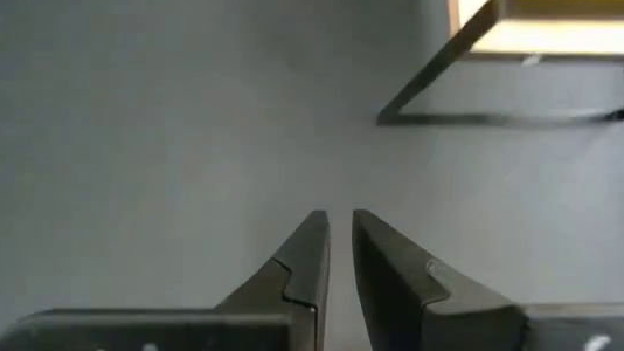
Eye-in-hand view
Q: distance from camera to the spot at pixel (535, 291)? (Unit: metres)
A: 0.297
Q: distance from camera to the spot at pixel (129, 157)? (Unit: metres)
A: 0.293
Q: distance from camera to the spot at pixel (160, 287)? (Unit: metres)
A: 0.285
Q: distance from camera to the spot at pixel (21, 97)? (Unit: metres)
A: 0.293
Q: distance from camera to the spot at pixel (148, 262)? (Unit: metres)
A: 0.286
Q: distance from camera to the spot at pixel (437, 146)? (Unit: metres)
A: 0.305
